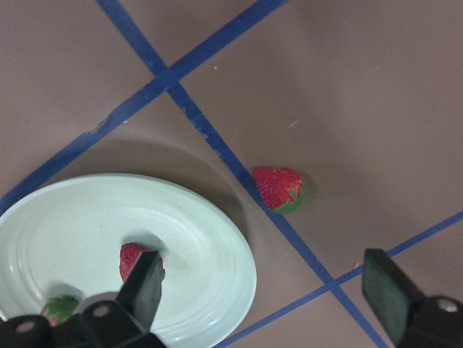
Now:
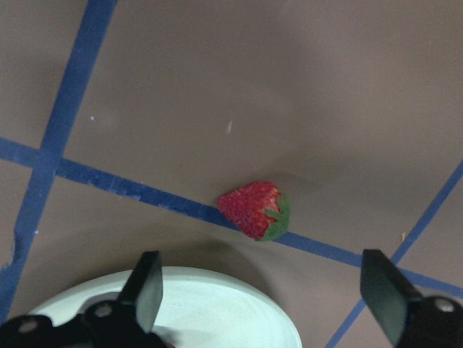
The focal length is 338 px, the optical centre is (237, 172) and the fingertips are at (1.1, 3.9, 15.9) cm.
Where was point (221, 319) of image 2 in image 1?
[202, 257]
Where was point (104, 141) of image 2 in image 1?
[211, 87]
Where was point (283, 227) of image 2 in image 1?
[294, 207]
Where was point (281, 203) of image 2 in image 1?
[301, 191]
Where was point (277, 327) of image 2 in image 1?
[238, 283]
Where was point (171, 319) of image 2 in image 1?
[169, 237]
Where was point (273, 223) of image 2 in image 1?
[290, 201]
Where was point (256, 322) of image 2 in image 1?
[224, 273]
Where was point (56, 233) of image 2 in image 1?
[136, 130]
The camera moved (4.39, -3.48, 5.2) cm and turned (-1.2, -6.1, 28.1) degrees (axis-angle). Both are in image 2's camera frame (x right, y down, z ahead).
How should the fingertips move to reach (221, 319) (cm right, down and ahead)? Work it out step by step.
Same point in image 1: (202, 257)
Lens distortion: small
Corrected for the turn = (202, 257) rotated by (1.2, 6.1, -28.1) degrees = (279, 248)
Disparity in y = 248 - 319 = -71 px
Pixels from centre = 248 - 172 = 76 px
Depth = (focal length * move down - pixels from centre * move ahead) / disparity = (338 * (-3.48) - 76 * 5.2) / (-71) = (-1176.24 - 395.2) / (-71) = -1571.44 / (-71) = 22.1 cm
Right of the camera = (x - centre x) * depth / focal length = (221 - 237) * 22.1 / 338 = -1.0 cm
Down from the camera = (y - centre y) * depth / focal length = (319 - 172) * 22.1 / 338 = 9.6 cm
From the fingertips = (right, down, depth) - fingertips = (-1.0, 9.6, 22.1) - (1.1, 3.9, 15.9) = (-2.1, 5.7, 6.2) cm
If I closed now, would that point be between the fingertips? no
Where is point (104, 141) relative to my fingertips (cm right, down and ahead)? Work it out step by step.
Same point in image 1: (211, 87)
Lens distortion: small
Corrected for the turn = (211, 87) rotated by (1.2, 6.1, -28.1) degrees = (207, 94)
Disparity in x = 207 - 104 = 103 px
Pixels from centre = 207 - 237 = -30 px
Depth = (focal length * move right - pixels from centre * move ahead) / disparity = (338 * 4.39 - (-30) * 5.2) / 103 = (1483.82 - (-156)) / 103 = 1639.82 / 103 = 15.9 cm
Right of the camera = (x - centre x) * depth / focal length = (104 - 237) * 15.9 / 338 = -6.3 cm
Down from the camera = (y - centre y) * depth / focal length = (141 - 172) * 15.9 / 338 = -1.5 cm
From the fingertips = (right, down, depth) - fingertips = (-6.3, -1.5, 15.9) - (1.1, 3.9, 15.9) = (-7.4, -5.4, 0.0) cm
If I closed now, would that point be between the fingertips? no
